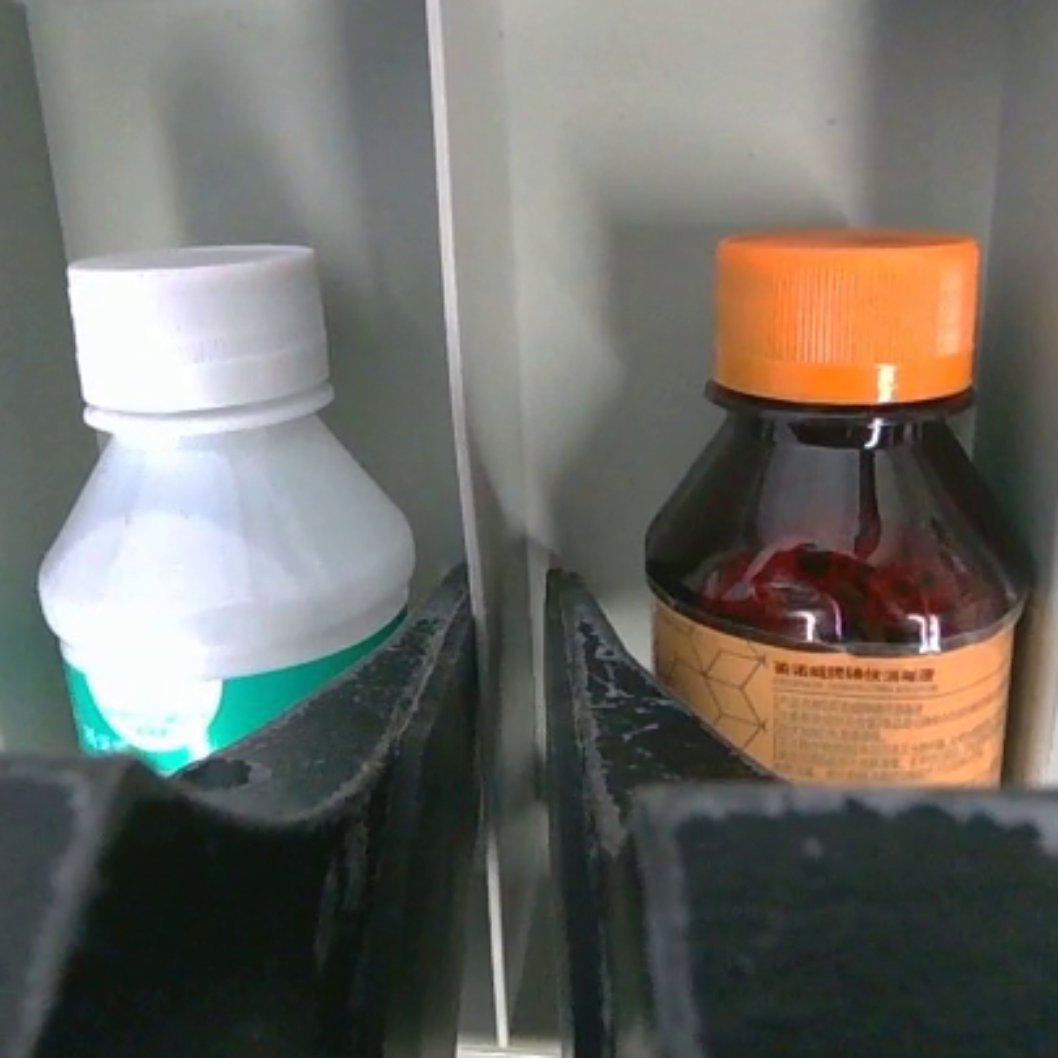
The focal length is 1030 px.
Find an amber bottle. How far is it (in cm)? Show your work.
Location: (834, 560)
Edges: (664, 508), (996, 508)
Size in the image = 996 − 664 = 332 px
Real size ≈ 3.7 cm
Depth = focal length × real size / size in the image = 1030 × 3.7 / 332 = 11.5 cm
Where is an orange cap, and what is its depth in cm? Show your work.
Location: (834, 317)
Edges: (717, 317), (975, 317)
Size in the image = 975 − 717 = 258 px
Real size ≈ 2.6 cm
Depth = focal length × real size / size in the image = 1030 × 2.6 / 258 = 10.4 cm
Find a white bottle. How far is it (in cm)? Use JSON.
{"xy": [231, 560], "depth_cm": 10.8}
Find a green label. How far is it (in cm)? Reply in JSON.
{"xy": [160, 717], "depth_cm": 10.9}
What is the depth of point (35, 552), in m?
0.138
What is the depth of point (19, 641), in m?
0.135
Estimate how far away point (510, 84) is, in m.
0.131
